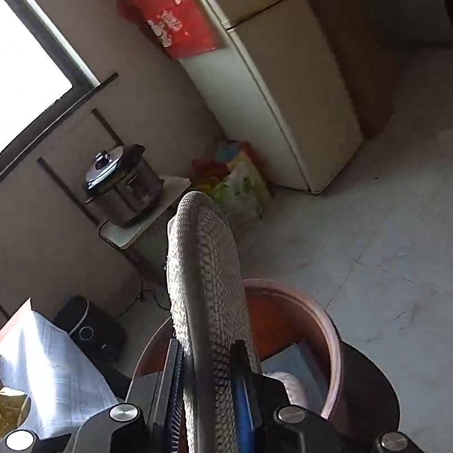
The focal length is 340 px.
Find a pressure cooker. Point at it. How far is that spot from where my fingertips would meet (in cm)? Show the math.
Where the fingertips would meet: pixel (205, 355), depth ≈ 12.9 cm
Pressure cooker: pixel (123, 186), depth ≈ 122.3 cm
Forward = object depth - fingertip depth = 122.3 - 12.9 = 109.4 cm
Right of the fingertips ≈ -29.6 cm
Down from the fingertips ≈ -31.3 cm
Straight-line distance = sqrt(forward^2 + right^2 + down^2) = sqrt(109.4^2 + (-29.6)^2 + (-31.3)^2) = 117.6 cm
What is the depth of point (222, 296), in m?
0.123
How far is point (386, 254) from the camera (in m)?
1.144
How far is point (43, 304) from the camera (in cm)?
156.4
